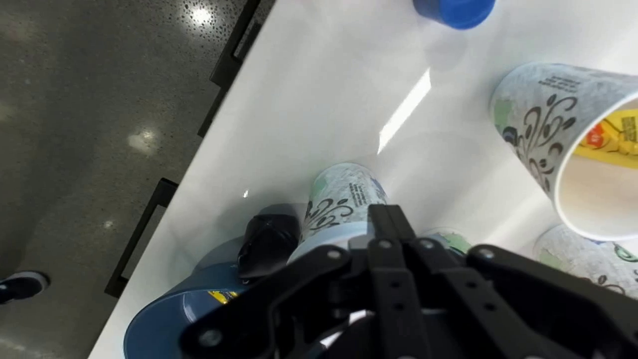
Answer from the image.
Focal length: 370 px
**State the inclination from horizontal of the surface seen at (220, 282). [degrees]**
~67 deg

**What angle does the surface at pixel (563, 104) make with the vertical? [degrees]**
~5 deg

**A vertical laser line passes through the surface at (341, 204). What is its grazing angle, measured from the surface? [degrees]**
~8 deg

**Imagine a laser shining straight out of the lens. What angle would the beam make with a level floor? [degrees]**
~61 deg

